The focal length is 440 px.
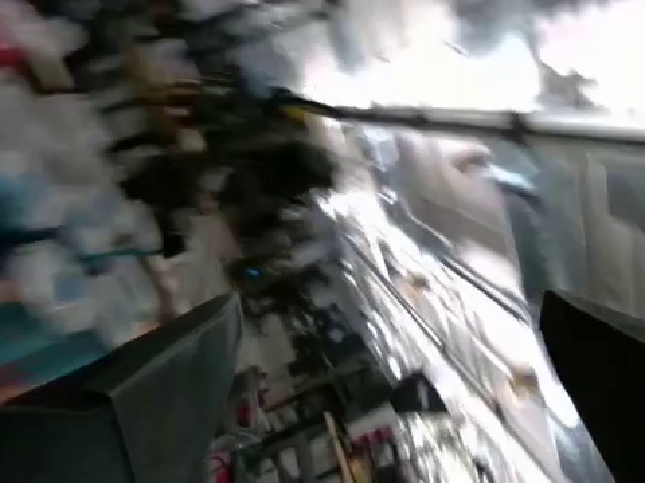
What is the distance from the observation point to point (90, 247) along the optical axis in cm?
29.0

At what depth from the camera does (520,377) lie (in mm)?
3385

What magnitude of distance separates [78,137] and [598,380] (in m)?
0.43

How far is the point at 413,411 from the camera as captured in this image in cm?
292.3

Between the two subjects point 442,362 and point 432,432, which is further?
point 442,362

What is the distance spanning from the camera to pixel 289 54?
3.71 meters

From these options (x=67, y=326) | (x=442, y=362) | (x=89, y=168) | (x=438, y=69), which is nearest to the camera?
(x=67, y=326)

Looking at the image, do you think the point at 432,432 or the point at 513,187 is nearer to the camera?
the point at 513,187

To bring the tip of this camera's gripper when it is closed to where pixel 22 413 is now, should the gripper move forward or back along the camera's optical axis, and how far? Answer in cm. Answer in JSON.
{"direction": "back", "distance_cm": 6.2}

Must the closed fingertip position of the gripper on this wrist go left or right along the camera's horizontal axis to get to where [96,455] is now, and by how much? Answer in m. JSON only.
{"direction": "left", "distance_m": 0.045}

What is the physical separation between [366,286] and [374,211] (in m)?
0.86

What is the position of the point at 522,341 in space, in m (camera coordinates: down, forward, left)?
(0.751, 3.210, -1.499)

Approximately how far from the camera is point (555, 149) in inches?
72.30

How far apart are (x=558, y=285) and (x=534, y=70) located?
134.3 centimetres

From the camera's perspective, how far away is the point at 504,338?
11.139 ft

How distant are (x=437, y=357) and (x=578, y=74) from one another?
10.164ft

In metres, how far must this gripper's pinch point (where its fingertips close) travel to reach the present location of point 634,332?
0.05

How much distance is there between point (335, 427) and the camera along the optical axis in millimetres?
3399

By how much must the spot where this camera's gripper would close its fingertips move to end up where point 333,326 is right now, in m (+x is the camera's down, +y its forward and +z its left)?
(0.847, 4.357, -0.107)

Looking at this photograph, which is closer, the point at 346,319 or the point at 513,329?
the point at 513,329

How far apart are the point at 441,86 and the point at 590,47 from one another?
104.5 centimetres

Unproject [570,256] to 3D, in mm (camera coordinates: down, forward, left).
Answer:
(93, 2549, -1489)

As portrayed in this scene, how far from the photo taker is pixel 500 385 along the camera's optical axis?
363.2cm

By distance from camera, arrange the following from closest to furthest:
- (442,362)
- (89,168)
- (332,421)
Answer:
(89,168)
(332,421)
(442,362)

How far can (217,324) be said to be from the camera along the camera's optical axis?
9.2 centimetres

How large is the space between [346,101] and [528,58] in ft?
6.43

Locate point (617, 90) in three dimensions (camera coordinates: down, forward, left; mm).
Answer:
(-636, 1768, -1241)
